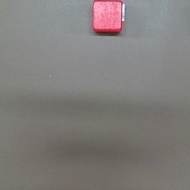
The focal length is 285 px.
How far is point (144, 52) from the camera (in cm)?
53.6
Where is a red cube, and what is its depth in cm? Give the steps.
Location: (108, 17)
Opposite edges: (92, 16), (125, 16)
Apparent span = 125 - 92 = 33 px
Physical span ≈ 5.5 cm
Distance from the camera = focal length × physical span / apparent span = 285 × 5.5 / 33 = 47.5 cm
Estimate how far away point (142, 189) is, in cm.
60.4
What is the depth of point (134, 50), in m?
0.536
